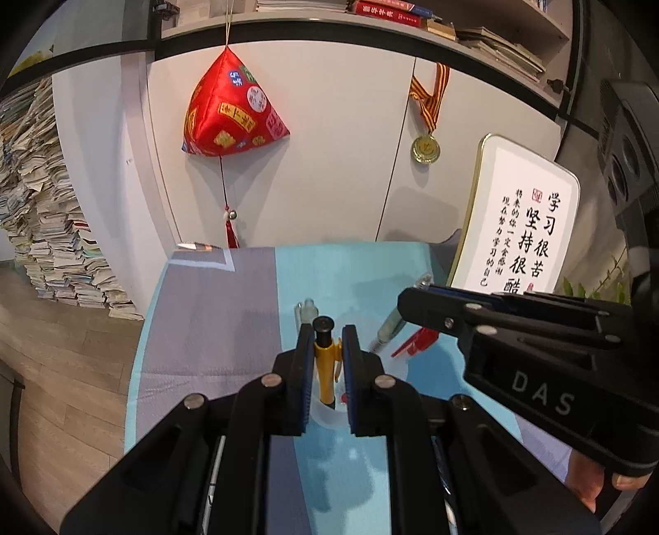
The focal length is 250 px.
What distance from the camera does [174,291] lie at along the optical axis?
0.948 ft

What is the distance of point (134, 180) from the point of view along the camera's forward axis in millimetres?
375

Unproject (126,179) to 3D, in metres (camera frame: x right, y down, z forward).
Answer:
(-0.422, -0.184, 0.367)

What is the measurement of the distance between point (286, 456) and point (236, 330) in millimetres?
147

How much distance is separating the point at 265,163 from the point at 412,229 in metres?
0.408

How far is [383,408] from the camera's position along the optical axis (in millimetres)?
69

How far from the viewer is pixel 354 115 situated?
1.380 feet

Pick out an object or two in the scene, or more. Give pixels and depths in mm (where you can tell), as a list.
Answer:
- grey-green pen (391, 326): 137 mm
- yellow pen (325, 370): 122 mm
- bookshelf (473, 29)
- framed calligraphy board (519, 230): 256 mm
- tabletop (214, 329): 261 mm
- clear pen (303, 315)

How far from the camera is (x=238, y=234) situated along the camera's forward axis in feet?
1.947

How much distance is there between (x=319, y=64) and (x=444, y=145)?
316mm

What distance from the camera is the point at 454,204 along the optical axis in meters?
0.596

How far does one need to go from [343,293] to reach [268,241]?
0.361 metres

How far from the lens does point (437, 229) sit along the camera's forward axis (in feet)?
2.159

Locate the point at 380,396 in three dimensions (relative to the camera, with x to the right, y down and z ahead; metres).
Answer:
(0.016, 0.040, 0.071)

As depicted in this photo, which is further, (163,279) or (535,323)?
(163,279)

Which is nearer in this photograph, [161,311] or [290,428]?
[290,428]

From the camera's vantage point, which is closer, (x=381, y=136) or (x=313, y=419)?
(x=313, y=419)

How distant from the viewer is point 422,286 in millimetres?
139
